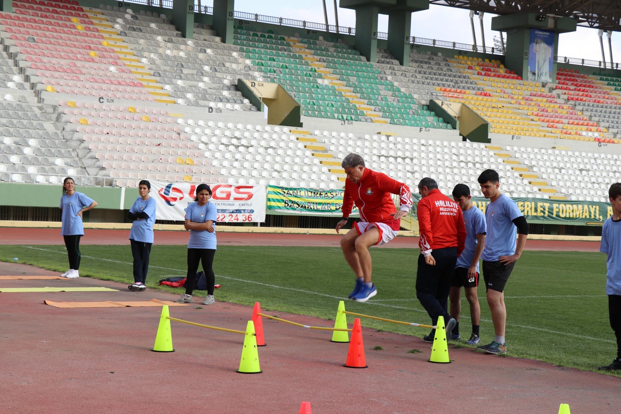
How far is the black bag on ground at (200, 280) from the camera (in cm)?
1303.1
